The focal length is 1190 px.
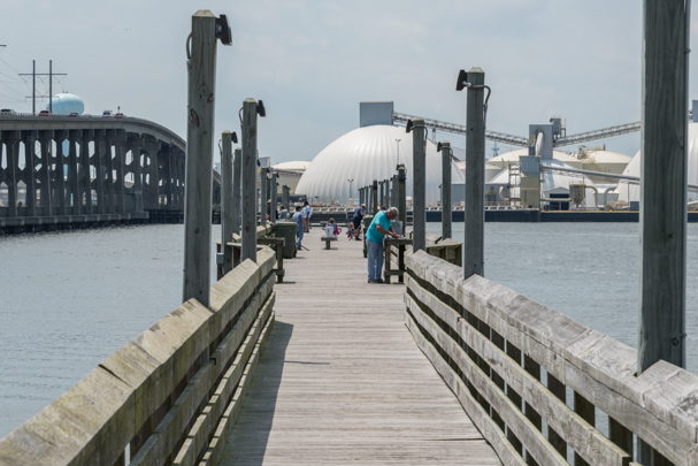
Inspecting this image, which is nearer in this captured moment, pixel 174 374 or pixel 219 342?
pixel 174 374

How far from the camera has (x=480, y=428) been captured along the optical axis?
987cm

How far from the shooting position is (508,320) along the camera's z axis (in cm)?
831

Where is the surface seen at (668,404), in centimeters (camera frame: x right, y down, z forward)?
(127, 68, 472)

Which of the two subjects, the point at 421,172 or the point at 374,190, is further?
the point at 374,190

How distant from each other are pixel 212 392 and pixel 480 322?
7.90 feet

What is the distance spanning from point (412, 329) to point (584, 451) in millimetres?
10983

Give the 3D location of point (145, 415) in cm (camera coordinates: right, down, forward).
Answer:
(-98, 88, 573)

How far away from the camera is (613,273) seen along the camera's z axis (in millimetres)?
68506

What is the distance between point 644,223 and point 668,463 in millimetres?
1123

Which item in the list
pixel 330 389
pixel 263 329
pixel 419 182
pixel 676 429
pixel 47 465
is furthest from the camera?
pixel 419 182

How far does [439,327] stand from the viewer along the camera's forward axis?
13.4 meters

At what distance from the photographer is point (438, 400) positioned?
11562 mm

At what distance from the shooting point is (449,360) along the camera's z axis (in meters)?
12.6

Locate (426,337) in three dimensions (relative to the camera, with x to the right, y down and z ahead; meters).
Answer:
(0.98, 1.33, 15.13)

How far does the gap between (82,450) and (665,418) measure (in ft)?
7.39

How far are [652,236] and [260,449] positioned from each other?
465 cm

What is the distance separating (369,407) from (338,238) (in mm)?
51962

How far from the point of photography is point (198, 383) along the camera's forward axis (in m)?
7.95

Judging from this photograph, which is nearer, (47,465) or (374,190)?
(47,465)

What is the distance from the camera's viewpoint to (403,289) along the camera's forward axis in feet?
84.0

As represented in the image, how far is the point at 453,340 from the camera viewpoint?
476 inches

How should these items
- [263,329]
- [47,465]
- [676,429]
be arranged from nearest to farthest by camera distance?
[47,465] < [676,429] < [263,329]
